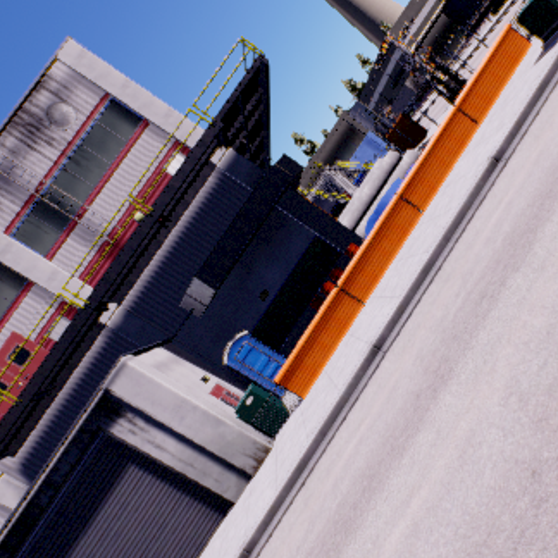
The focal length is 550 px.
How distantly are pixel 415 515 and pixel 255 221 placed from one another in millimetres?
18109

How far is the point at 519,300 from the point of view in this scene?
6.53 metres

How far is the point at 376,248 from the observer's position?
16231mm

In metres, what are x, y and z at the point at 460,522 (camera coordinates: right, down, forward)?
(1.69, 2.26, 4.81)

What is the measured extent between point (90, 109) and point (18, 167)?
369 centimetres

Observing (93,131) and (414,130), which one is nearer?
(93,131)

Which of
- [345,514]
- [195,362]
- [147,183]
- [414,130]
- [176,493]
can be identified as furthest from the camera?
[414,130]

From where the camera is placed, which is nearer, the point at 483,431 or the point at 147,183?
the point at 483,431

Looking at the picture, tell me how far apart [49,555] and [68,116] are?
54.4ft

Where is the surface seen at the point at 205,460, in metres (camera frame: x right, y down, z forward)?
(-1.95, 5.20, 16.10)

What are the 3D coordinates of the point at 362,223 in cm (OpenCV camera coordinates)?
(441, -284, 2788)

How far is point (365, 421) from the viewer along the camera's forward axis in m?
9.72

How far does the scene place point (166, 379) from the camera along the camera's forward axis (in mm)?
16436

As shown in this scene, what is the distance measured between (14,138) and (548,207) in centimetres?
2261

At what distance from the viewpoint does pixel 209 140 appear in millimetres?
21355

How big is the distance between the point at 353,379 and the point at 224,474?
6.43 metres

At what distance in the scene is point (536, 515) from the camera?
12.7 feet

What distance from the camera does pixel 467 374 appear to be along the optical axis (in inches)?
263

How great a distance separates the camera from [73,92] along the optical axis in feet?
80.7

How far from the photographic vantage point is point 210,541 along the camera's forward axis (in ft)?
52.8

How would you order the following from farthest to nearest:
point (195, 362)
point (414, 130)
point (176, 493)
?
1. point (414, 130)
2. point (195, 362)
3. point (176, 493)

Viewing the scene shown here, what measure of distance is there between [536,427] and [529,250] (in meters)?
3.40
